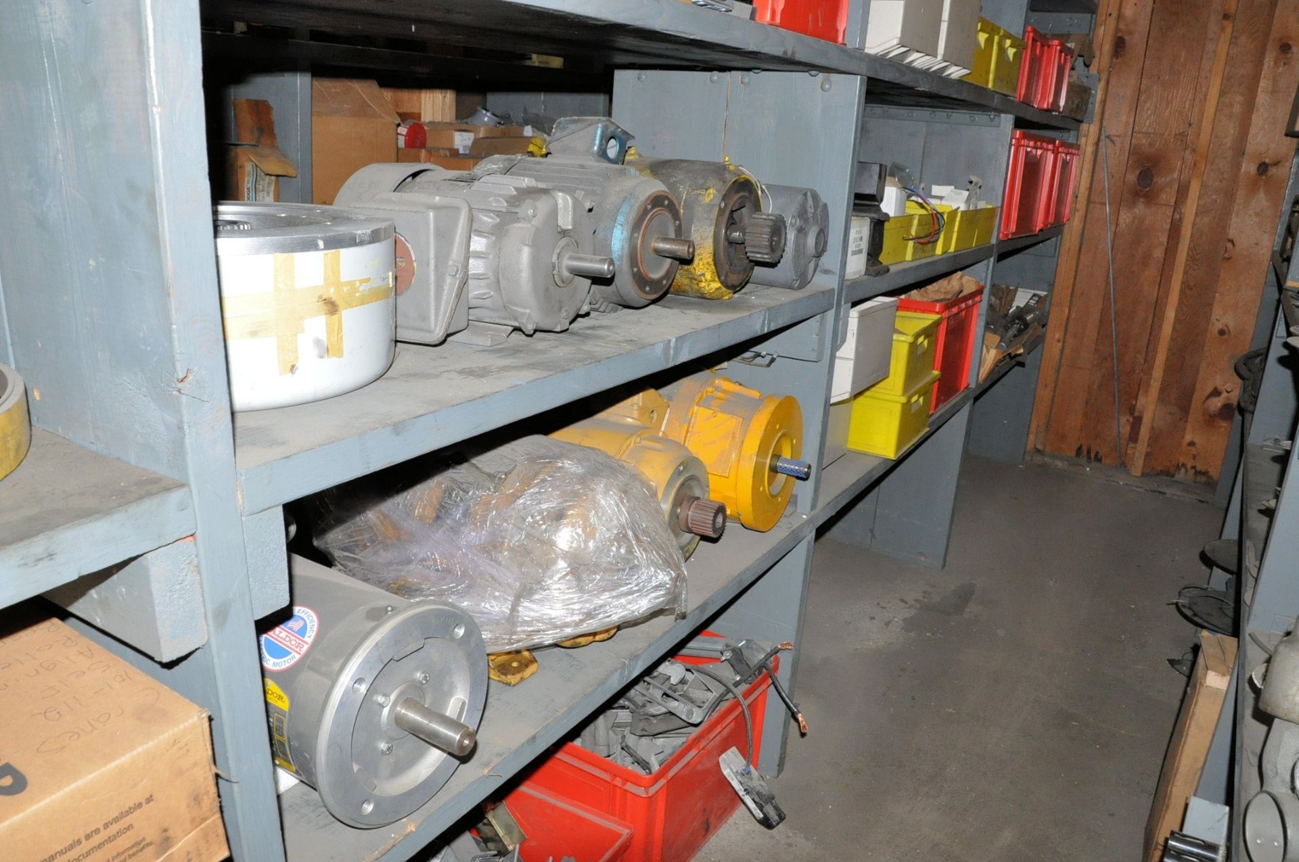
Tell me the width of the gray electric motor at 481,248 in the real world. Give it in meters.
Approx. 0.21m.
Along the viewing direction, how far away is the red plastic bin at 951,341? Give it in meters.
Approx. 2.61m.
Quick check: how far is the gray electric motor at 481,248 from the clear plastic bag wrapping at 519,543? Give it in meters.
Approx. 0.37m.
